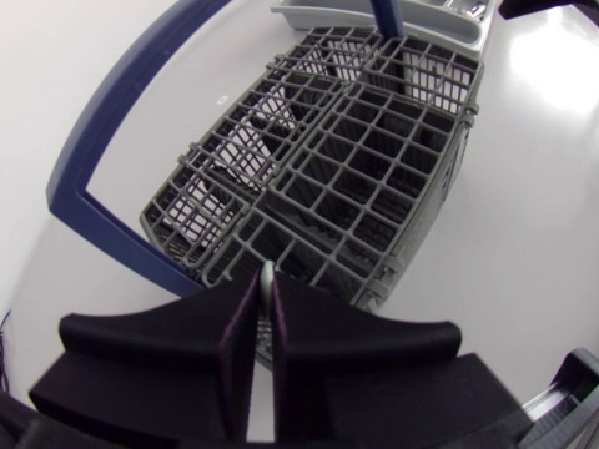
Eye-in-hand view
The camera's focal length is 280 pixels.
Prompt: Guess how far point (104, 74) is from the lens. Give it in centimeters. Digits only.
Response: 42.4

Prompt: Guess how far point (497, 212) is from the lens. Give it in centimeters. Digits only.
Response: 21.1

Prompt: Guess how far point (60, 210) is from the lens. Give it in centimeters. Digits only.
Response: 6.5

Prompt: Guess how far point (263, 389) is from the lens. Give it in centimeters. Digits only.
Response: 21.3

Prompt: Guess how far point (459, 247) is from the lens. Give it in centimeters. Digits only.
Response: 21.3

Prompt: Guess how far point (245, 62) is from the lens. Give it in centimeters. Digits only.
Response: 42.7

